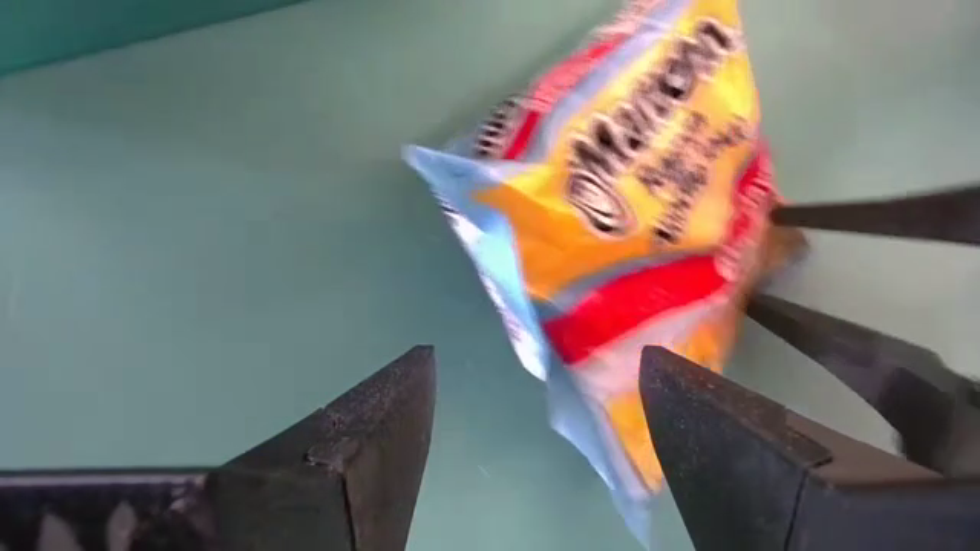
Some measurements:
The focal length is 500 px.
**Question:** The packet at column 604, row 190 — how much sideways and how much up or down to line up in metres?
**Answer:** right: 0.020, then up: 0.032

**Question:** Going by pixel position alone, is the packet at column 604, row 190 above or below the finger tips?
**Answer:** above

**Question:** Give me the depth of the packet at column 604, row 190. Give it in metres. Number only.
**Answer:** 0.136

